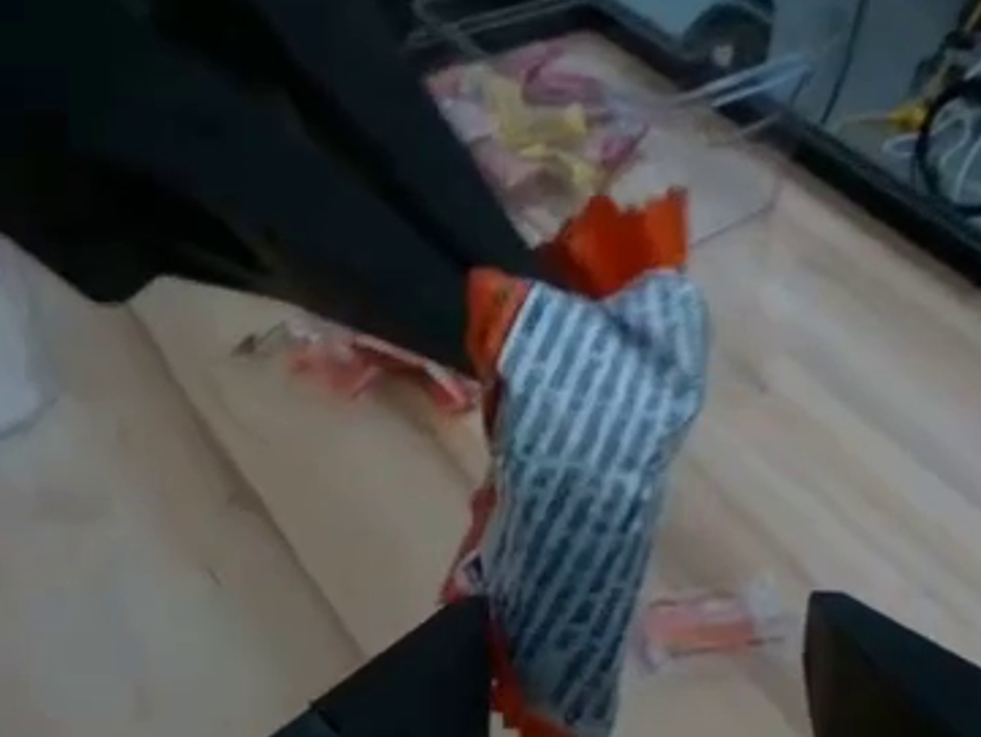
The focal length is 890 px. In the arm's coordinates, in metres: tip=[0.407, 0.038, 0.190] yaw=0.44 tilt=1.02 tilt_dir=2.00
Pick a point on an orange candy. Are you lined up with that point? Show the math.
Orange candy: at (588, 496)
Spot straight below the gripper: (637, 621)
Error right in the picture ≈ -0.007 m
Error up in the picture ≈ 0.000 m
Picture right, in the arm's axes = (cos(yaw), sin(yaw)) = (cos(0.44), sin(0.44)) = (0.905, 0.426)
Picture up, in the arm's axes = (-sin(yaw), cos(yaw)) = (-0.426, 0.905)
Move = error right × picture right + error up × picture up = -0.007 × (0.905, 0.426) + 0.000 × (-0.426, 0.905) = (-0.006, -0.003) m
Target = tip + move = (0.407, 0.038) + (-0.006, -0.003) = (0.401, 0.035) m
Distance to move = √((-0.006)² + (-0.003)²) = 0.007 m
Lined up (within 0.02 m)? 0.007 < 0.02, so yes
